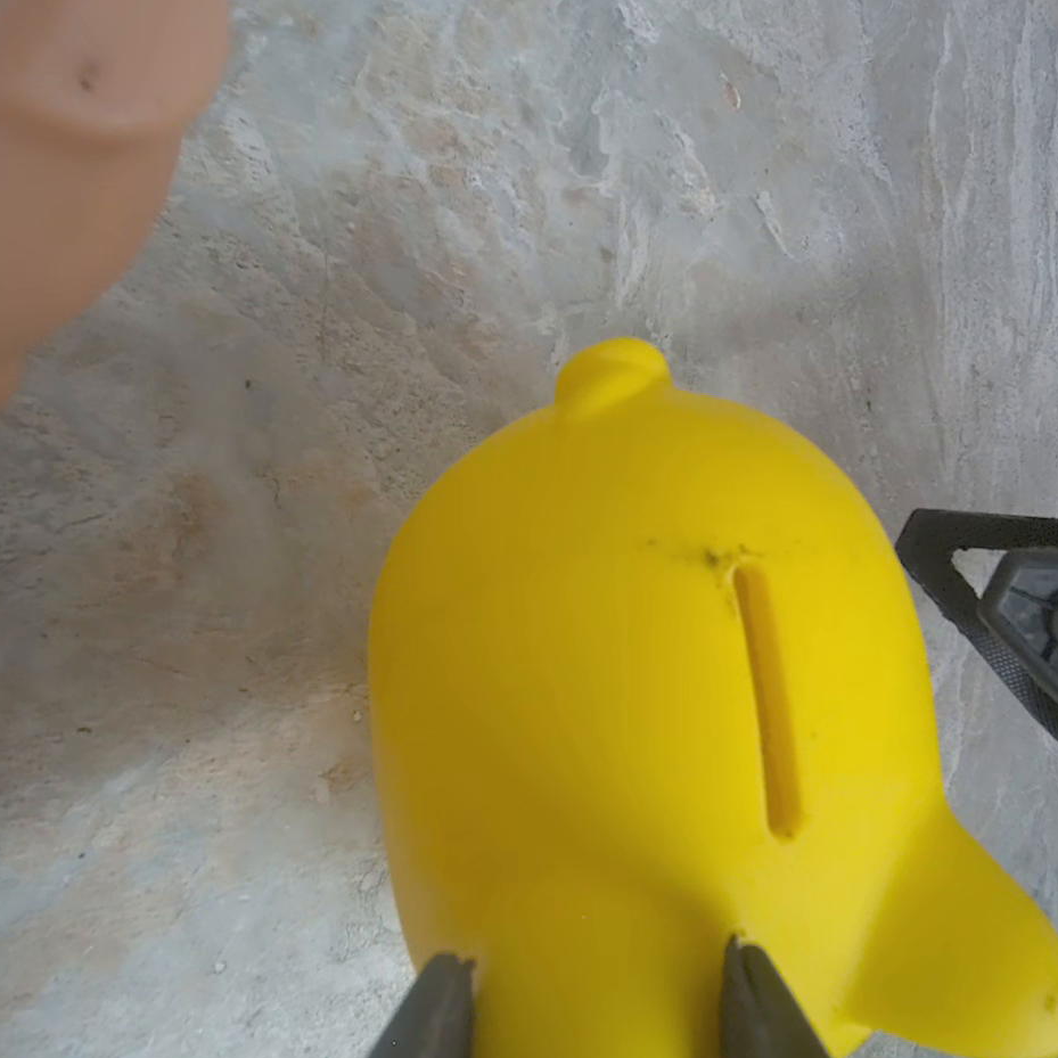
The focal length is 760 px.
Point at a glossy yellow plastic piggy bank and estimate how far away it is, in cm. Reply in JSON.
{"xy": [654, 677], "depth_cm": 9.2}
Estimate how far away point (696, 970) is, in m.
0.082
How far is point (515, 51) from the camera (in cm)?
20.5
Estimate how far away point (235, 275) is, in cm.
16.0
